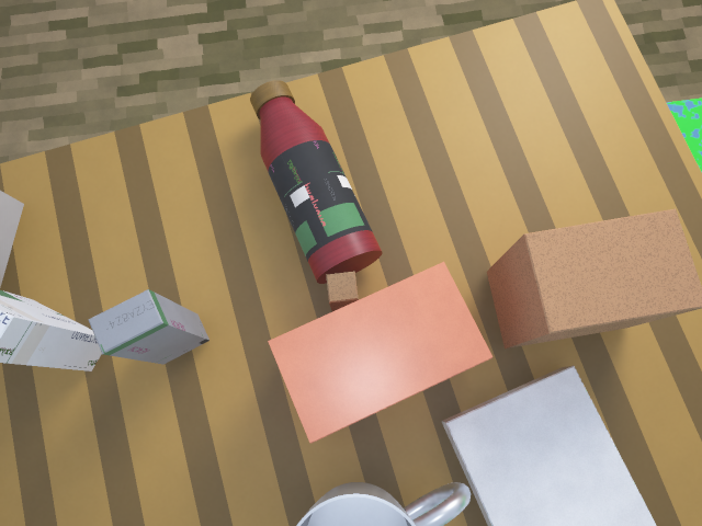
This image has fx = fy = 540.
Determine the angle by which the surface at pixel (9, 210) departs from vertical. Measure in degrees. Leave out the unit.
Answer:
0
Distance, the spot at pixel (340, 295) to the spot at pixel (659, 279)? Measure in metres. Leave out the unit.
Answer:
0.18
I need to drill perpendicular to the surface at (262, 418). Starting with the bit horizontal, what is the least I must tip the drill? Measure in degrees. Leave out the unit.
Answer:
90
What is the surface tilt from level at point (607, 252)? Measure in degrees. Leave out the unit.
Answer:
0
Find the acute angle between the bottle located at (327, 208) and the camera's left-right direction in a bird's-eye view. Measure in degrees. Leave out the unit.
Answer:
66
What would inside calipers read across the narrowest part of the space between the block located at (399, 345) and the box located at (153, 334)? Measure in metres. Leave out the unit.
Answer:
0.05
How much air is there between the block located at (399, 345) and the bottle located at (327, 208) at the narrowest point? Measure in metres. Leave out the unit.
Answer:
0.03
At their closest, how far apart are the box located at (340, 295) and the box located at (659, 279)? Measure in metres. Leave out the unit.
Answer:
0.09
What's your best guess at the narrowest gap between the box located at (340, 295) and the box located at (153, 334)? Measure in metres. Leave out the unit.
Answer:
0.09
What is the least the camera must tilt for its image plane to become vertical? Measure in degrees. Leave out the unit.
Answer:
76
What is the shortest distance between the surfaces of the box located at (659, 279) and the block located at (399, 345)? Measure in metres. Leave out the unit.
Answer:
0.03
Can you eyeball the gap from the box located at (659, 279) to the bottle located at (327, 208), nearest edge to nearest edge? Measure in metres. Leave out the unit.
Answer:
0.08
